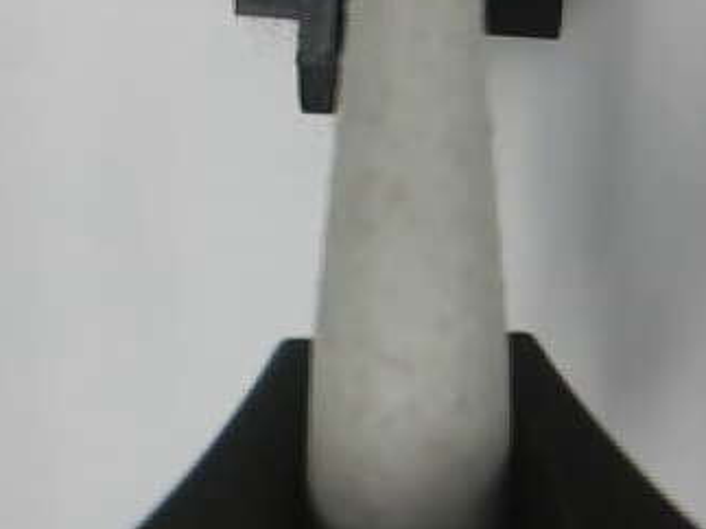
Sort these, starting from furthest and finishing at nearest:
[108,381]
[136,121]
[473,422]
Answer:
[108,381] > [136,121] > [473,422]

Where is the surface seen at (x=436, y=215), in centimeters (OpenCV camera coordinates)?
(0.7, -0.4, 9.4)

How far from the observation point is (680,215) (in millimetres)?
272

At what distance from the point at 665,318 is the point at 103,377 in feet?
0.498

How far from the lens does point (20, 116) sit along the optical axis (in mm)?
274

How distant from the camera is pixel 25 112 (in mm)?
274

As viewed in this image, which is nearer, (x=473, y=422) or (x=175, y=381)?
(x=473, y=422)

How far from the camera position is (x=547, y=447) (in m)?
0.092

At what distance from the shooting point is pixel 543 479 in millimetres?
87

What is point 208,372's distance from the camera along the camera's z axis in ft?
0.970

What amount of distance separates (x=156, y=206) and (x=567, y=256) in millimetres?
108

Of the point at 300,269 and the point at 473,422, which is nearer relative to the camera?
the point at 473,422

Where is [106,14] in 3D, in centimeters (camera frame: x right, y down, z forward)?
(-6.0, -6.1, 26.4)

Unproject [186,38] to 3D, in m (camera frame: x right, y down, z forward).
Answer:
(-0.041, -0.056, 0.264)

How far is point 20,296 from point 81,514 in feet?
0.218

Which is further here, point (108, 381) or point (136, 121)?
point (108, 381)

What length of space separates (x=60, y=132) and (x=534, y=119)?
0.120m

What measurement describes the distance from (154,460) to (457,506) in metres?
0.229

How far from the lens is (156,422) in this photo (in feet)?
0.990

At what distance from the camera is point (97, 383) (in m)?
0.299

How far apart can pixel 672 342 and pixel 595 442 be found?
7.96 inches

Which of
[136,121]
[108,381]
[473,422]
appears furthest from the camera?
[108,381]

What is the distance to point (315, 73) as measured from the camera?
0.142 m
